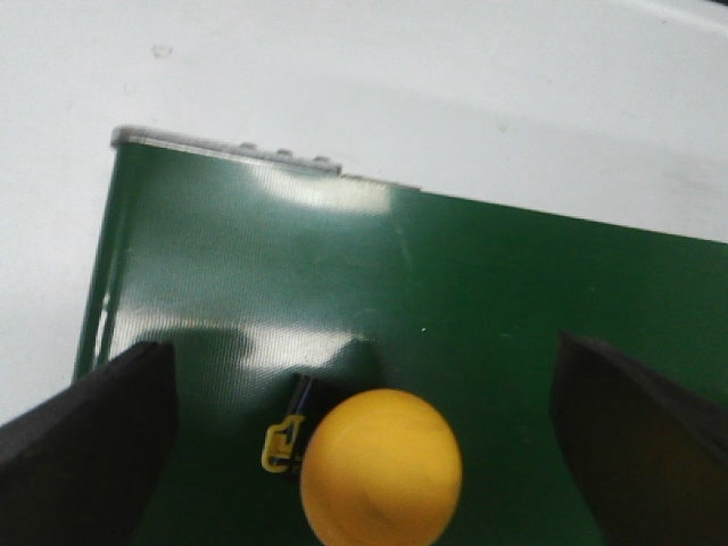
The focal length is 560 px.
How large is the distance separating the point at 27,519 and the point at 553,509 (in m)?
0.197

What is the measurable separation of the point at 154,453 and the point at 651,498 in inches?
3.29

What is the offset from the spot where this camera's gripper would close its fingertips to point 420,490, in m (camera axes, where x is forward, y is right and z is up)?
(0.008, 0.013, -0.020)

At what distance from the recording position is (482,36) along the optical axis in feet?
1.053

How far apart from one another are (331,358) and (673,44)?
1.002 feet

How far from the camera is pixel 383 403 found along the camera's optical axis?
0.136 m

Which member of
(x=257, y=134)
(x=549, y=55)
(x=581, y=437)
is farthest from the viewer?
(x=549, y=55)

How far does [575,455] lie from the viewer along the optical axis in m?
0.109

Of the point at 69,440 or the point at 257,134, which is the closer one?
the point at 69,440

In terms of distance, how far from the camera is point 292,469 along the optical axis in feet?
0.625

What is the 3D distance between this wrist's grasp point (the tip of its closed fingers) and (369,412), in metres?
0.018

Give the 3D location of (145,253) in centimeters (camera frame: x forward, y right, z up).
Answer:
(19.3, -7.5, -0.1)

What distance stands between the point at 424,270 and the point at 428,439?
0.094 meters

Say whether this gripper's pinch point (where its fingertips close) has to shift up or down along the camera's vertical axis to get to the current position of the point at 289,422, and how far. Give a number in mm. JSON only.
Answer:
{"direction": "down", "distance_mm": 26}

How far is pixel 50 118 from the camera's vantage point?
0.839 feet

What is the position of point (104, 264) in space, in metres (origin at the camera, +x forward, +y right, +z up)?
(0.190, -0.088, -0.005)

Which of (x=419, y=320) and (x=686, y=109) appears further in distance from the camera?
(x=686, y=109)

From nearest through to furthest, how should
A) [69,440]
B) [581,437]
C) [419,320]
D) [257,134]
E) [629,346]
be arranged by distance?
[69,440] < [581,437] < [419,320] < [629,346] < [257,134]

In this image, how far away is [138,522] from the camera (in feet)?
0.325

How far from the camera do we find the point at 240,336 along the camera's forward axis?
0.646 feet

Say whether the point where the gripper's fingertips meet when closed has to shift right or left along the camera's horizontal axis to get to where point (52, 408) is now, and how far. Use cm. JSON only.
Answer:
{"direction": "left", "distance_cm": 4.5}

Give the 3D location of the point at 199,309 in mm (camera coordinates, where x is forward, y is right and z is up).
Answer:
(195, -57, -21)

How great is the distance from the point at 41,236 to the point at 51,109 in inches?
2.29

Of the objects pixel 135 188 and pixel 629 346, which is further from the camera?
pixel 629 346

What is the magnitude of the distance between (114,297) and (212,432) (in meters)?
0.056

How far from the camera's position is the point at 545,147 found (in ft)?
1.051

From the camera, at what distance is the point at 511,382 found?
21.9cm
